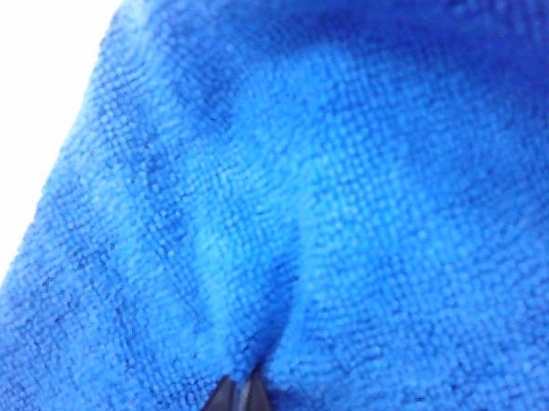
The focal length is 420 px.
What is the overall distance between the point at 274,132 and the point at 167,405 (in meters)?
0.07

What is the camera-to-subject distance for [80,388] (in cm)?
11.1

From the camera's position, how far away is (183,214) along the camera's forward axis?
103 mm

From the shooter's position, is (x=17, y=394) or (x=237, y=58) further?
(x=17, y=394)

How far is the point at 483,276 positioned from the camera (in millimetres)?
87

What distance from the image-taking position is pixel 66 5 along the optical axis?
5.02 inches

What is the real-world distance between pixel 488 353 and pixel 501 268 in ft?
0.06

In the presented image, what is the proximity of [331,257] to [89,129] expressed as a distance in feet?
0.22

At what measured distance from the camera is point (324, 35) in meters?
0.09

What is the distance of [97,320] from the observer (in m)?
0.11

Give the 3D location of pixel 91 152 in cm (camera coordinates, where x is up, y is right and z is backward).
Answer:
(1.3, -4.5, -10.4)

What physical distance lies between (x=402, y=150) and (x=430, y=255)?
2.3 cm

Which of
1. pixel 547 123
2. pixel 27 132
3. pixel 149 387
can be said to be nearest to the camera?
pixel 547 123

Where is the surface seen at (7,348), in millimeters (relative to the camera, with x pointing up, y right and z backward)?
(-38, -70, -112)

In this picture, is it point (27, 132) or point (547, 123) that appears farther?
point (27, 132)

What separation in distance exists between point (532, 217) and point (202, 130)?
0.244 feet

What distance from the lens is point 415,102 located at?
0.09 m

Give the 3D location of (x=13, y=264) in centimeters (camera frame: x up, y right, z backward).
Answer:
(-1.5, -6.8, -11.1)

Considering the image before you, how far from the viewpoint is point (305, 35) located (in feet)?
0.29

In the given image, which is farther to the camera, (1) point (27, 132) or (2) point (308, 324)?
(1) point (27, 132)

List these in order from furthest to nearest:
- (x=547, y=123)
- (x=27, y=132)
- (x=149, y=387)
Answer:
(x=27, y=132) → (x=149, y=387) → (x=547, y=123)

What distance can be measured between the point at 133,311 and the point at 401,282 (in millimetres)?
67

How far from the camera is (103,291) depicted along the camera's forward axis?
109 mm
